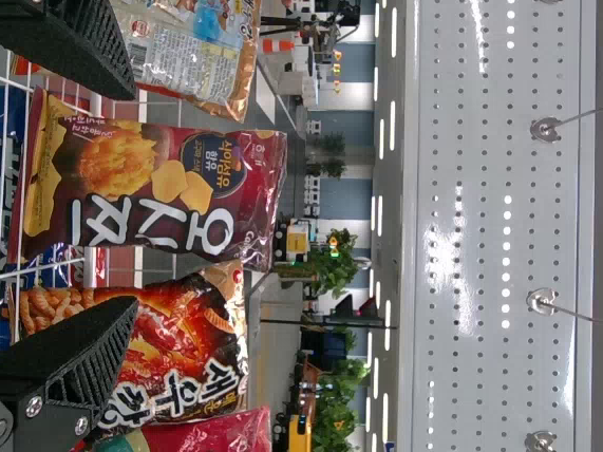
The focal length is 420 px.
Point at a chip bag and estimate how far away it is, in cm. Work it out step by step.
Position in the image: (112, 182)
Edges: (27, 172), (275, 211)
Span in pixels = √((275 − 27)² + (211 − 172)²) = 251 px
Actual span ≈ 23.9 cm
Distance = focal length × actual span ÷ span in pixels = 420 × 23.9 ÷ 251 = 40.0 cm
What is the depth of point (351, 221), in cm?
778.6
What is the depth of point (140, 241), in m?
0.384
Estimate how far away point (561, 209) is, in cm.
42.2
